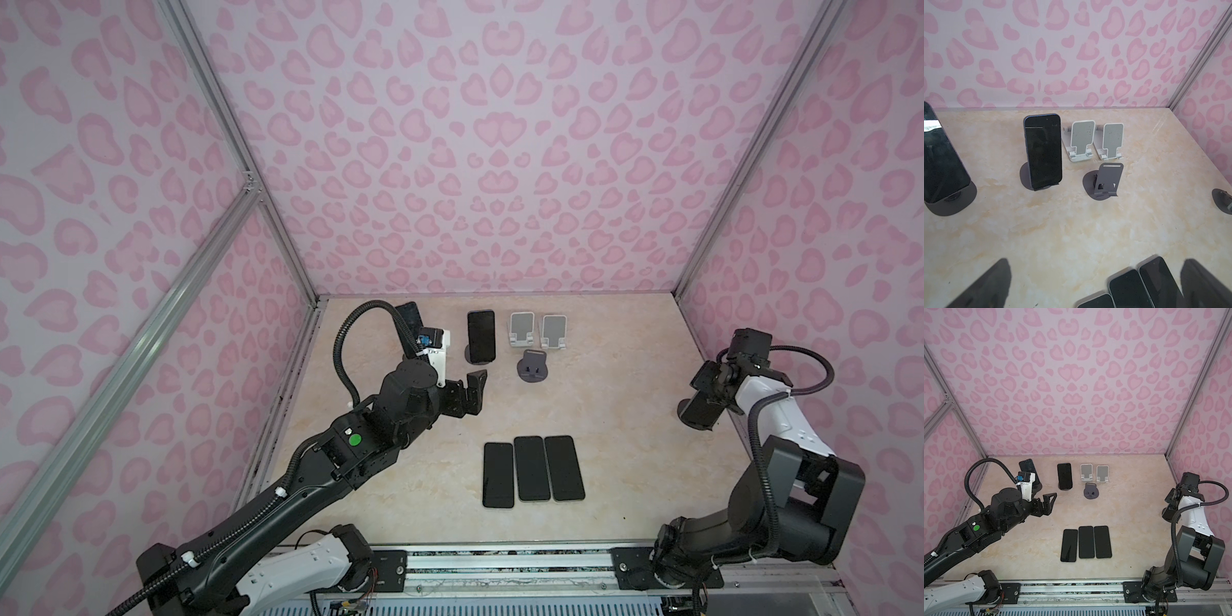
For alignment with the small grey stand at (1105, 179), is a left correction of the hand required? No.
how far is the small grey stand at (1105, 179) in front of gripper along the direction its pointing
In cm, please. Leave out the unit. 30.2
